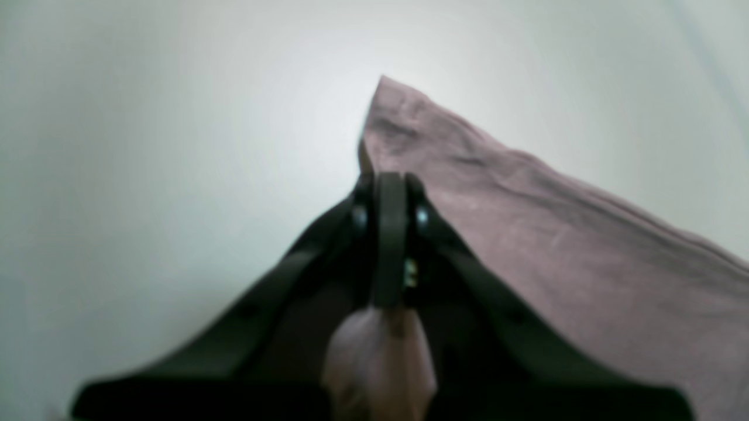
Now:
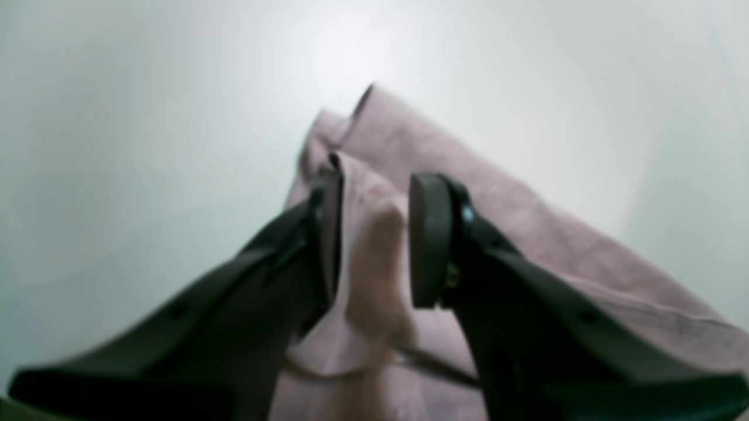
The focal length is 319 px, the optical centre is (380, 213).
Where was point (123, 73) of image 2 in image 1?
out of view
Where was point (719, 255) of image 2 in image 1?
out of view
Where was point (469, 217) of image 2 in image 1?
on the gripper
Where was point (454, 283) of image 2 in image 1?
on the gripper
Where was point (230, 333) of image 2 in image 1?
on the gripper
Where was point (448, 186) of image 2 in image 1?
on the gripper
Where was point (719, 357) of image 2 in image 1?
out of view
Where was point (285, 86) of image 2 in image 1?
out of view
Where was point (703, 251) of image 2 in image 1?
out of view
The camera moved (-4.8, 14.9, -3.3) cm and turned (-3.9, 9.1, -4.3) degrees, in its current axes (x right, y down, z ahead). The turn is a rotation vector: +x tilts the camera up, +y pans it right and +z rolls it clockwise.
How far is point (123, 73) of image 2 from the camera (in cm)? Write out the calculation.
In image 1: out of view, so can't triangulate
Estimated depth ≈ 12.3 cm
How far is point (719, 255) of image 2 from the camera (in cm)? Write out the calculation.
In image 1: out of view, so can't triangulate
Estimated depth ≈ 21.5 cm
